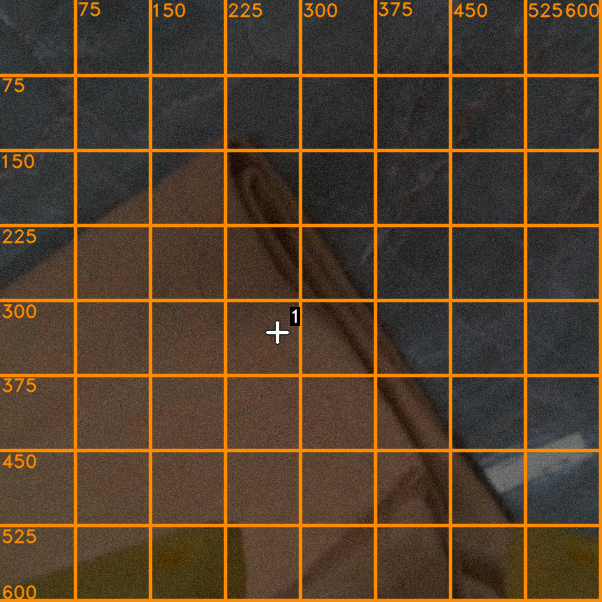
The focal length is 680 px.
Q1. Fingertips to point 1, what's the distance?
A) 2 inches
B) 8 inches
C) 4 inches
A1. A

